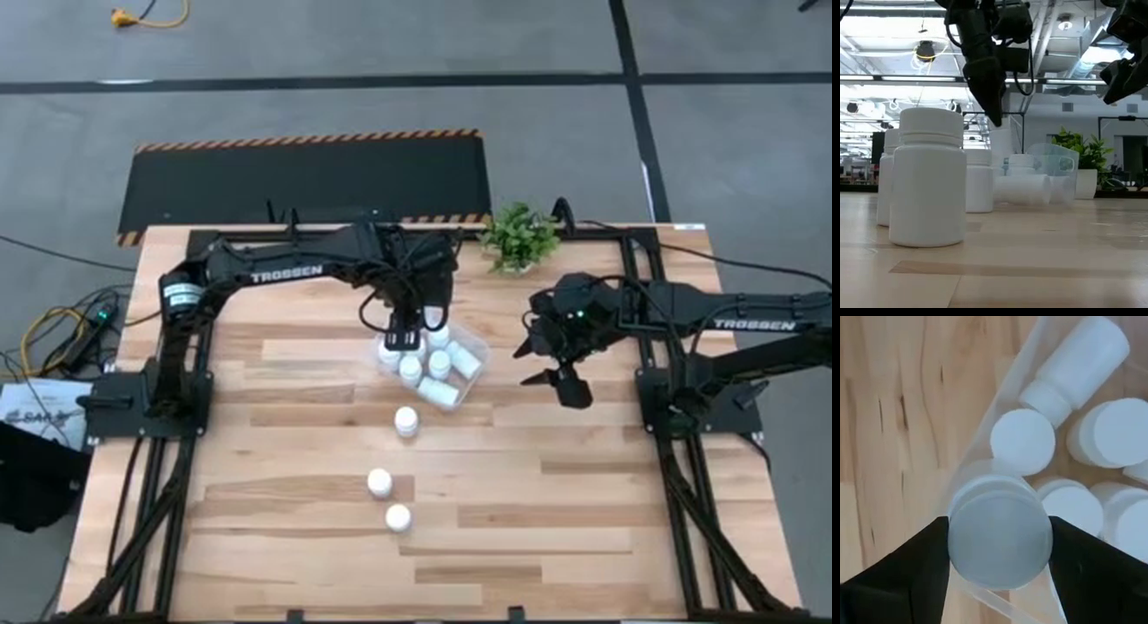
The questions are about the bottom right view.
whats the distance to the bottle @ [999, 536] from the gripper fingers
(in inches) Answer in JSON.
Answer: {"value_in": 0.5}
